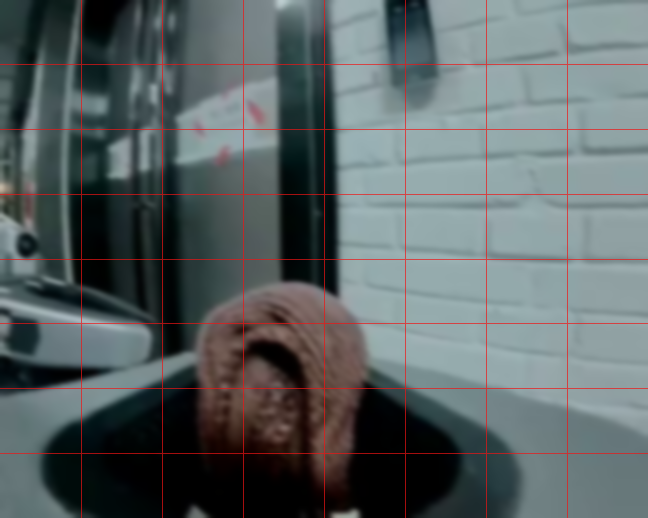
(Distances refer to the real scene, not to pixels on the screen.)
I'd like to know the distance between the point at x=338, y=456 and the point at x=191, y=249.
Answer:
It comes to 46.5 inches.
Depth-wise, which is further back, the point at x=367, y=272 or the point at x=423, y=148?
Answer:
The point at x=367, y=272 is further away.
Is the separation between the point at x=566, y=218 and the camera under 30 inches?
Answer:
yes
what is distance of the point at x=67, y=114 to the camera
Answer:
Roughly 58.9 inches from the viewpoint.
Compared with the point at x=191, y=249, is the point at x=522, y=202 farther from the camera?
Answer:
no
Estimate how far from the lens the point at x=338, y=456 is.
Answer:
I'd say 3.4 inches.
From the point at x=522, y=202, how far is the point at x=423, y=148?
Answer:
My estimate is 6.1 inches.
